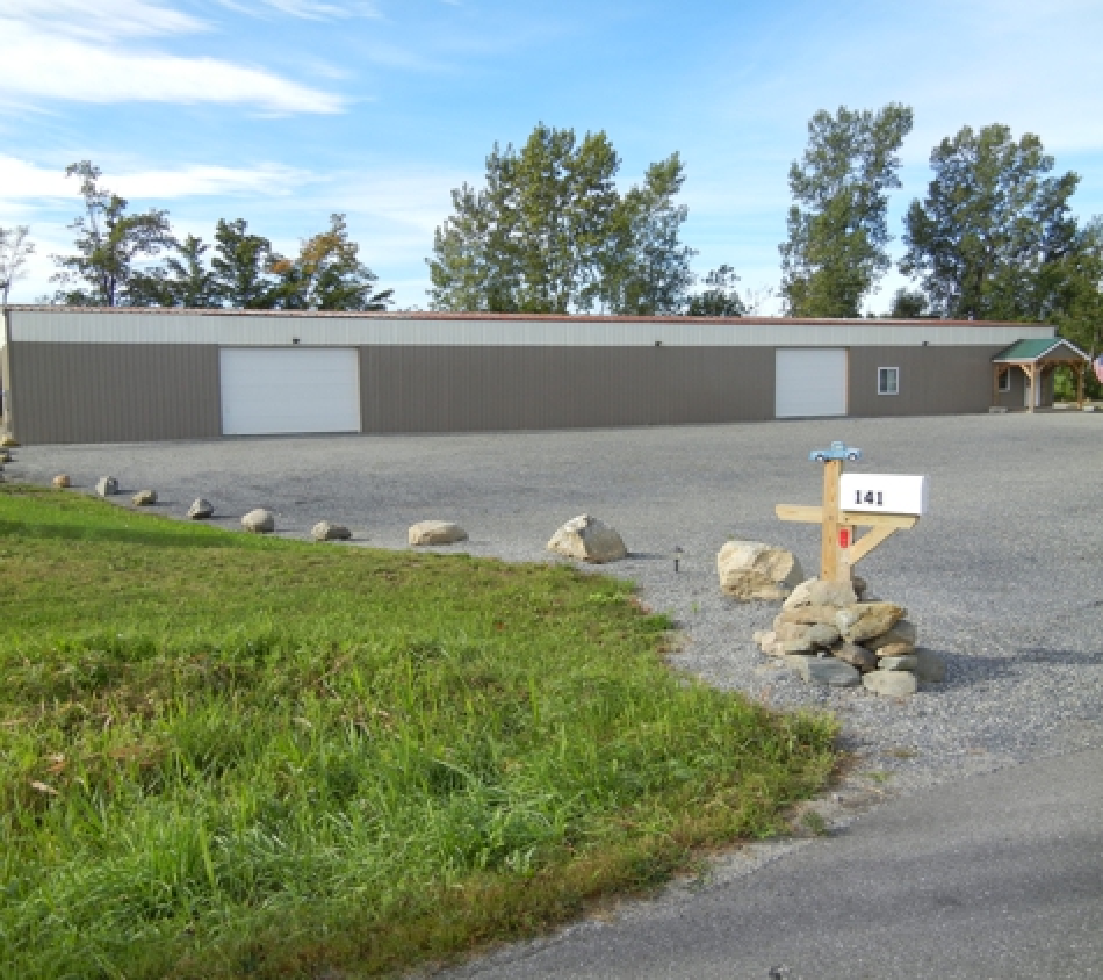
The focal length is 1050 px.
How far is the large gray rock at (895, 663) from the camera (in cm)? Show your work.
Edges: (877, 662), (917, 662)
True size: about 21.5 cm
Size in pixels = 917 - 877 = 40 px
Distance from the camera = focal length * true size / size in pixels = 1050 * 21.5 / 40 = 564.4 cm
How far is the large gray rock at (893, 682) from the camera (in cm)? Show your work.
Edges: (861, 683), (917, 685)
True size: about 29.4 cm
Size in pixels = sqrt((917 - 861)^2 + (685 - 683)^2) = 56 px
Distance from the camera = focal length * true size / size in pixels = 1050 * 29.4 / 56 = 551.2 cm
